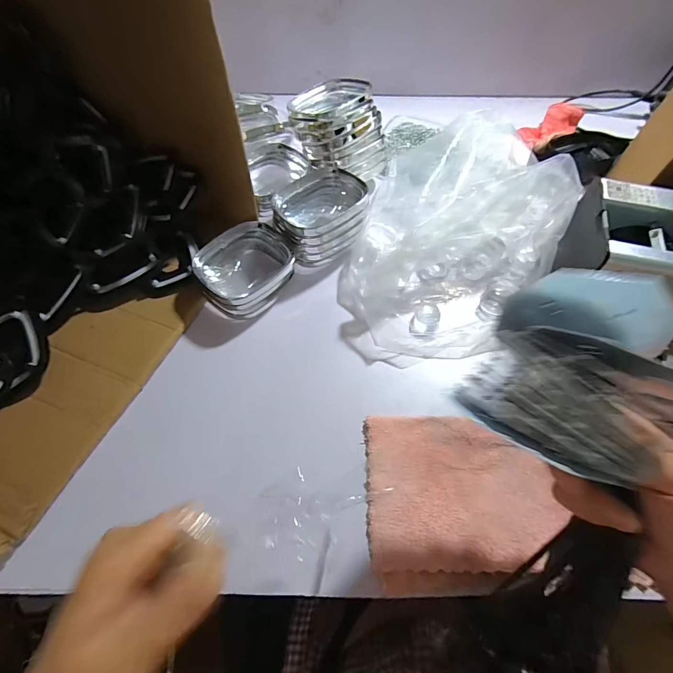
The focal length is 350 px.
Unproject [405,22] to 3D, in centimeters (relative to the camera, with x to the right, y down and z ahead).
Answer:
(12.8, -58.4, 65.9)

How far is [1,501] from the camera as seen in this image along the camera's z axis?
1.093 ft

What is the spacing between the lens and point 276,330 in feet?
1.491

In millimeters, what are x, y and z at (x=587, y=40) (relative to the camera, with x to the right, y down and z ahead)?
(435, -513, 616)

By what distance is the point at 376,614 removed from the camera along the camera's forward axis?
0.394 meters

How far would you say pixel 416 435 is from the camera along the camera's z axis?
0.376 metres

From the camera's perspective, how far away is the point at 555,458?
181 millimetres

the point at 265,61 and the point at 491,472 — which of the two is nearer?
the point at 491,472

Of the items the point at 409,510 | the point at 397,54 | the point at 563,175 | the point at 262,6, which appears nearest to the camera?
the point at 409,510

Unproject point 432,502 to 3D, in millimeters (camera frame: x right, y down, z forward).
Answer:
(93, 162, 345)

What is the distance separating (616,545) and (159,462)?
418 millimetres

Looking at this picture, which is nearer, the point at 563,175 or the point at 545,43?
the point at 563,175

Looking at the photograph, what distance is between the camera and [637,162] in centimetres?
47.1

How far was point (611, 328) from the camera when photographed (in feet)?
0.752

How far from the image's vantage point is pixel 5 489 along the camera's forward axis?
0.337 metres

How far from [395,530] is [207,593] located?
7.65 inches

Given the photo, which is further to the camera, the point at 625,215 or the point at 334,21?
the point at 334,21

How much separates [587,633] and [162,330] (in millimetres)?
481

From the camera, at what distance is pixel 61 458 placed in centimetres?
35.8

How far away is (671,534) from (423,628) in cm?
26.6

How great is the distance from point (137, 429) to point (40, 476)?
8.9cm

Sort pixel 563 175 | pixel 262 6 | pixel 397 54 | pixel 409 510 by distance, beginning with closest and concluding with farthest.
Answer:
pixel 409 510 < pixel 563 175 < pixel 262 6 < pixel 397 54

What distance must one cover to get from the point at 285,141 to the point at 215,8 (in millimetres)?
248
